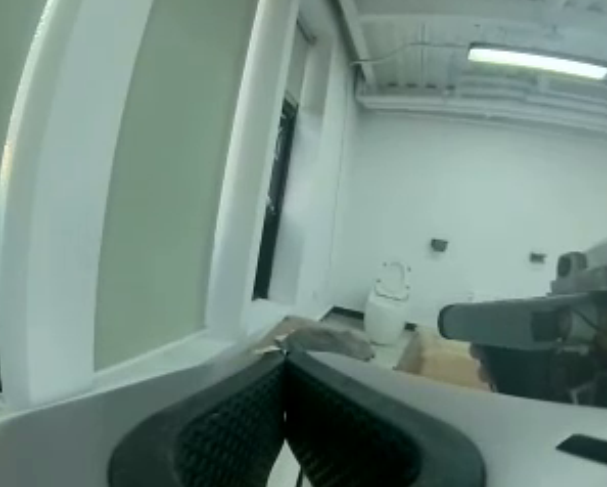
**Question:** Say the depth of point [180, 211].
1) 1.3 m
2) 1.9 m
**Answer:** 1

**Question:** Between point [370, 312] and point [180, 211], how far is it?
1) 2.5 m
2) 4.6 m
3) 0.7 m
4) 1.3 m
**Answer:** 1

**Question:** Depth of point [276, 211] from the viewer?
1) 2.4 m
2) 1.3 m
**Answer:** 1

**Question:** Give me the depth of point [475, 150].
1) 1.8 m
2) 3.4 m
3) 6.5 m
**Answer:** 2

